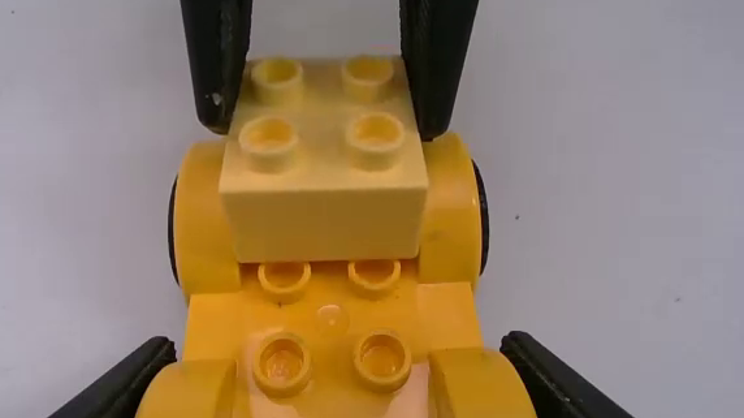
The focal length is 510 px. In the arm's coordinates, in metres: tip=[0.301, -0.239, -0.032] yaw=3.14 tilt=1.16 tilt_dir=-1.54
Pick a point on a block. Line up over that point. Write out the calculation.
Block: at (323, 181)
Going straight down, the gripper lands at: (341, 363)
Error right in the image ≈ 0.000 m
Error up in the image ≈ 0.016 m
Image right, in the arm's axes = (cos(yaw), sin(yaw)) = (cos(3.14), sin(3.14)) = (-1.000, 0.002)
Image up, in the arm's axes = (-sin(yaw), cos(yaw)) = (-0.002, -1.000)
Move = error right × image right + error up × image up = 0.000 × (-1.000, 0.002) + 0.016 × (-0.002, -1.000) = (0.000, -0.016) m
Goal = tip + move = (0.301, -0.239) + (0.000, -0.016) = (0.301, -0.255) m
Distance to move = √(0.000² + (-0.016)²) = 0.016 m
Already lined up (within 0.02 m)? 0.016 < 0.02, so yes
